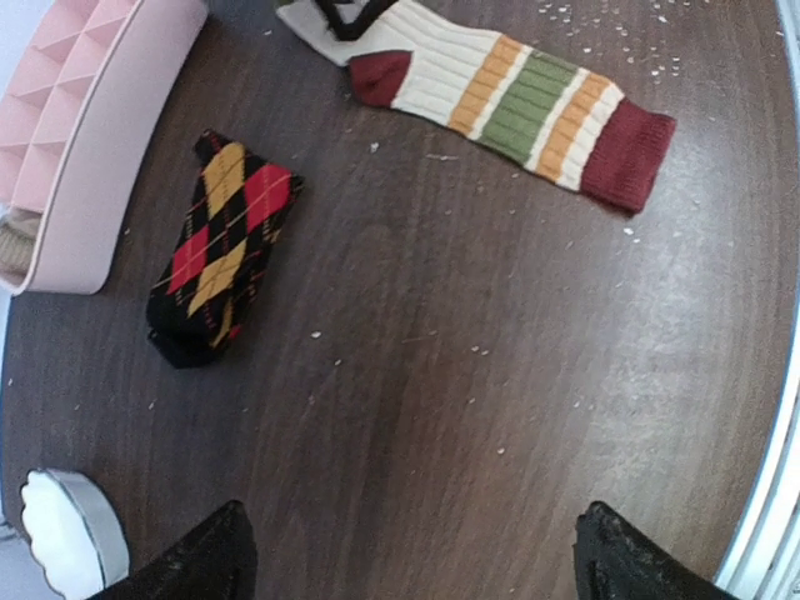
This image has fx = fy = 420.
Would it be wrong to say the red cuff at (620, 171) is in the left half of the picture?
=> yes
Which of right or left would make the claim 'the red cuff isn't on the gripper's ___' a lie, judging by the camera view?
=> right
